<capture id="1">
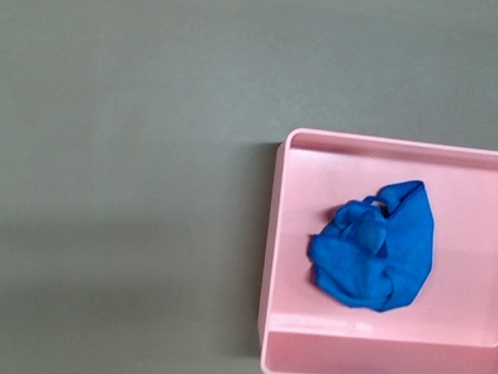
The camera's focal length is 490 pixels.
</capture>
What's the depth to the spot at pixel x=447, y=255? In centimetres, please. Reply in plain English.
The depth is 59.1 cm.
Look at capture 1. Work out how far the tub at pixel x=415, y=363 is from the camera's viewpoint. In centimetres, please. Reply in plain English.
About 54.8 cm.
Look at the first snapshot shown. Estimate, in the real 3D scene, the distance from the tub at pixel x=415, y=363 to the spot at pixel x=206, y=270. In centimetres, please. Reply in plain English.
Best guess: 25.7 cm.
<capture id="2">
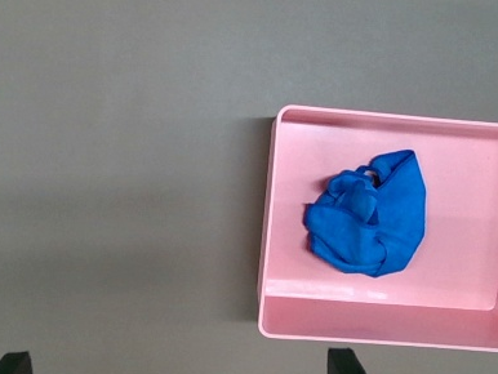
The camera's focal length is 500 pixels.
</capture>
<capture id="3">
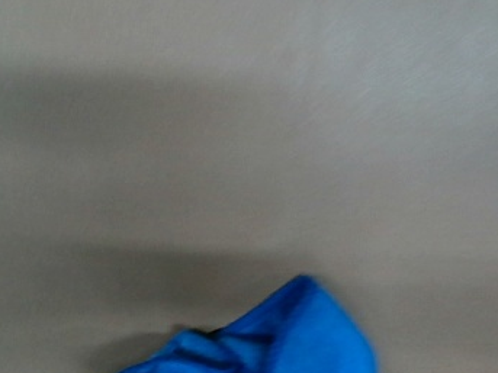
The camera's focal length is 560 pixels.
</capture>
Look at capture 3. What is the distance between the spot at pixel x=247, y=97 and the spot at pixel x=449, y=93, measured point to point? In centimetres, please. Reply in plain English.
Looks like 9.1 cm.
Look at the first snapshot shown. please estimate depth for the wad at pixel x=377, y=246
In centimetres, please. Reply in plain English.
Looks like 52.6 cm.
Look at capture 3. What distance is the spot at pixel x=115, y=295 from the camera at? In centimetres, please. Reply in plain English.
Maybe 27.1 cm.
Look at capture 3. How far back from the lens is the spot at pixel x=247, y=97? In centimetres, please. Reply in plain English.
Roughly 25.3 cm from the viewpoint.
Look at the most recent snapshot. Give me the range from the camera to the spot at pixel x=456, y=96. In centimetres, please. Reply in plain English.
Approximately 25.2 cm.
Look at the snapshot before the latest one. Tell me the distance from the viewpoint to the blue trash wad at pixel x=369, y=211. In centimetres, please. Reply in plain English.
57.0 cm.
